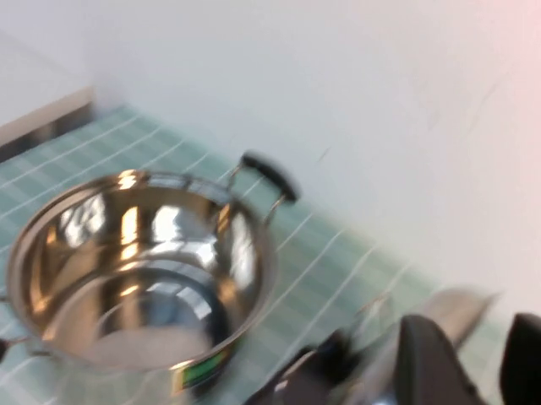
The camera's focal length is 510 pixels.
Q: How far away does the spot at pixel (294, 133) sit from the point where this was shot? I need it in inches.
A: 28.5 inches
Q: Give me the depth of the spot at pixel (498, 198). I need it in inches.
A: 23.6 inches
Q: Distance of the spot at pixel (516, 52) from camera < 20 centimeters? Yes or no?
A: no
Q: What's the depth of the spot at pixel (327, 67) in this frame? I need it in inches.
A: 25.0 inches
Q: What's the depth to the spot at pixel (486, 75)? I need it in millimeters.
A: 525 millimeters
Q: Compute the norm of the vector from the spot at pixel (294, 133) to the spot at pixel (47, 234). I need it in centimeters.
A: 36.4 centimeters
